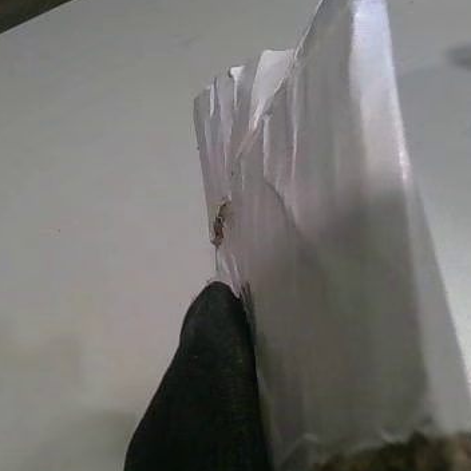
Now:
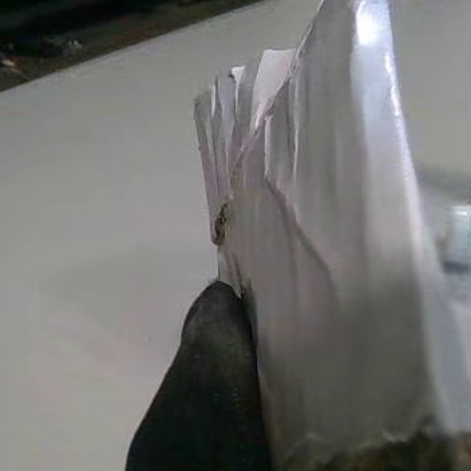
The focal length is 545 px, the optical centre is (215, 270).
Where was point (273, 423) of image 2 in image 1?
on the gripper
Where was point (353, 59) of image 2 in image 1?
on the gripper
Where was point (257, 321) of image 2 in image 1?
on the gripper
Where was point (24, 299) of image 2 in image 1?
[113, 287]
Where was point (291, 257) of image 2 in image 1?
moved
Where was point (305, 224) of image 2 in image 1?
moved
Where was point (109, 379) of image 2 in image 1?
hidden
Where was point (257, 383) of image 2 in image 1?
on the gripper
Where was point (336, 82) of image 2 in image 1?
on the gripper
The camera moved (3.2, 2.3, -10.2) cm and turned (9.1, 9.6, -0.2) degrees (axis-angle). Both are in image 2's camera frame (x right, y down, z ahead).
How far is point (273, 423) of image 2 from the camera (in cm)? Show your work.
Match in image 1: it moves with the camera, so can't triangulate
Depth by eye ≈ 6.2 cm
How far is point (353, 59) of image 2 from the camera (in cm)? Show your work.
Match in image 1: it moves with the camera, so can't triangulate
Depth by eye ≈ 6.2 cm
